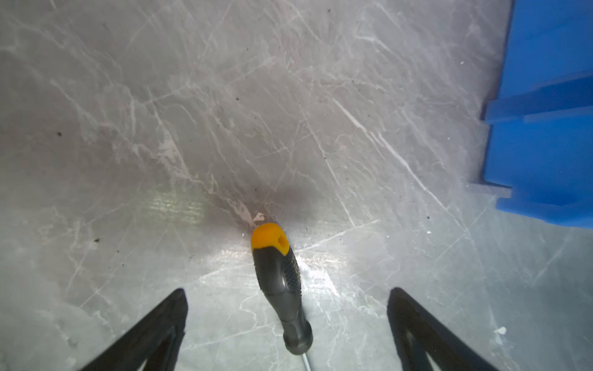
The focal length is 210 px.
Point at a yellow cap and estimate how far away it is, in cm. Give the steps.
Location: (268, 236)
Edges: (252, 235), (287, 240)
Apparent size = sqrt((287 - 252)**2 + (240 - 235)**2) = 35 px
True size ~ 2.2 cm
Depth = focal length * true size / apparent size = 210 * 2.2 / 35 = 13.2 cm
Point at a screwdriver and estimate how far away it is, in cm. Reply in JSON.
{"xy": [276, 268], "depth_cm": 12.3}
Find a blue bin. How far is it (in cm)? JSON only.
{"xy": [536, 65], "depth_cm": 13.8}
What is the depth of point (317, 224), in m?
0.152
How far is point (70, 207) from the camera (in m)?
0.126
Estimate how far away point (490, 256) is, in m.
0.180
